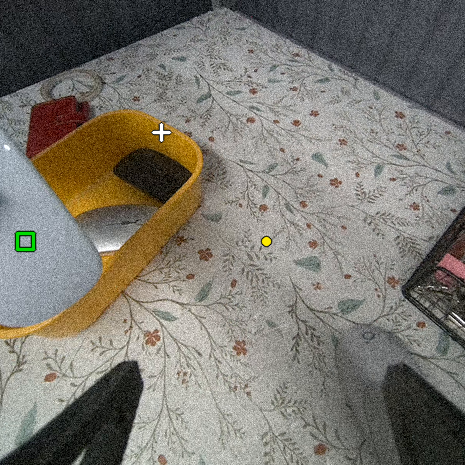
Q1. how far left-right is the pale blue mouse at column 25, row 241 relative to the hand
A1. 4.7 in to the left, more or less.

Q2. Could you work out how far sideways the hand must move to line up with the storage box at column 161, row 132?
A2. 5.1 in to the left.

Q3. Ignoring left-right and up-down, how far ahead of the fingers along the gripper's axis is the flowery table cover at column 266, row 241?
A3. 8.4 in from the fingertips.

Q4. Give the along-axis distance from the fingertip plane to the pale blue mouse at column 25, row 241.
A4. 1.9 in along the approach axis.

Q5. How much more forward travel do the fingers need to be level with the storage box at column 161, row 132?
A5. It's 10.8 in.

